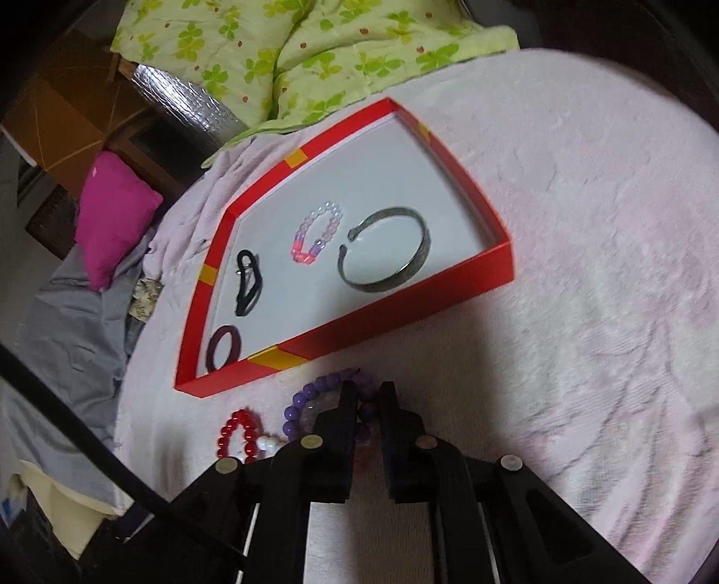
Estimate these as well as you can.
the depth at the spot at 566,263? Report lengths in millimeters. 112 mm.
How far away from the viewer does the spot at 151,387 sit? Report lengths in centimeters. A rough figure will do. Close to 32 cm.
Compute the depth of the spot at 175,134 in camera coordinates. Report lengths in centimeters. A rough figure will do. Roughly 66 cm from the viewpoint.
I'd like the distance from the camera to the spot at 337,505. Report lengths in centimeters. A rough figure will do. Around 12 cm.
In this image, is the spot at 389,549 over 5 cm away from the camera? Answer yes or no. yes
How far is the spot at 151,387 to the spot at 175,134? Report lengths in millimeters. Around 926 mm.
